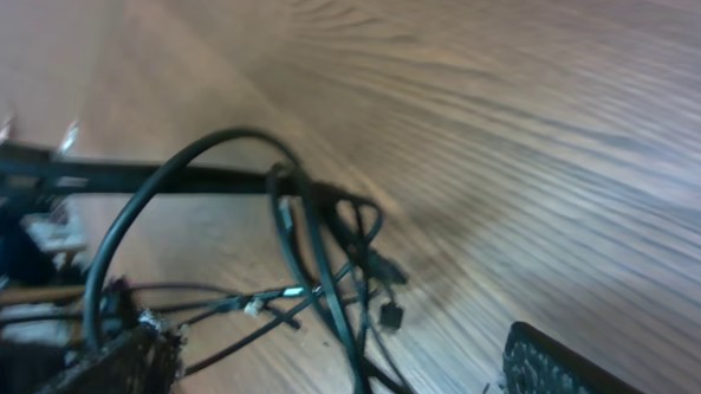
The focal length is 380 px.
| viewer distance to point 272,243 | 0.396 m |
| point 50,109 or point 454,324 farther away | point 50,109 |
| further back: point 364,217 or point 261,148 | point 261,148 |
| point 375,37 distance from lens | 0.349 m |
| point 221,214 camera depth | 0.454 m |
